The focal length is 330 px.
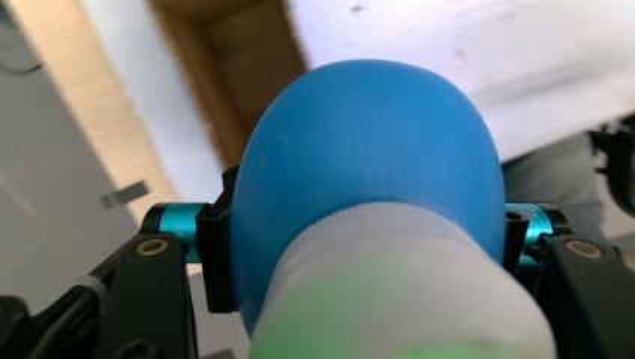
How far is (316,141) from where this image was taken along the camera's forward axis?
0.08m

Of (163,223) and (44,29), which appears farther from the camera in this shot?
(44,29)

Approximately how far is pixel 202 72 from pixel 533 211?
0.32 metres

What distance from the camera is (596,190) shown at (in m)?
0.53

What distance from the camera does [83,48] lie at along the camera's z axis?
1.352 ft

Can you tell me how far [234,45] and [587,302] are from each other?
1.373 ft

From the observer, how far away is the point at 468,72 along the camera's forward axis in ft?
1.37

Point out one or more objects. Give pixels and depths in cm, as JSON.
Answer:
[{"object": "bottle", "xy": [367, 150], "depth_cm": 8.1}]

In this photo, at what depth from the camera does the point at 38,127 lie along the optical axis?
111.9cm

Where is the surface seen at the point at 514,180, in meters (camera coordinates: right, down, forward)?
(0.347, 0.001, 0.570)

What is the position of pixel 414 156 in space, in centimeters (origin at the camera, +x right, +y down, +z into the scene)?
(2.4, -0.6, 8.1)

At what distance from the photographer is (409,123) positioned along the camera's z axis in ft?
0.28

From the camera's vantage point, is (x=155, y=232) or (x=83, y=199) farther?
(x=83, y=199)

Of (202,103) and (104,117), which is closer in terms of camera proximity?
(202,103)

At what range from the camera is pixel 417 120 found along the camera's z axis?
8.5 centimetres

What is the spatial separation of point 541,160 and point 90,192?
137.0 cm

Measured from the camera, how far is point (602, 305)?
0.06 m

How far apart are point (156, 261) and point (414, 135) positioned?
70 mm
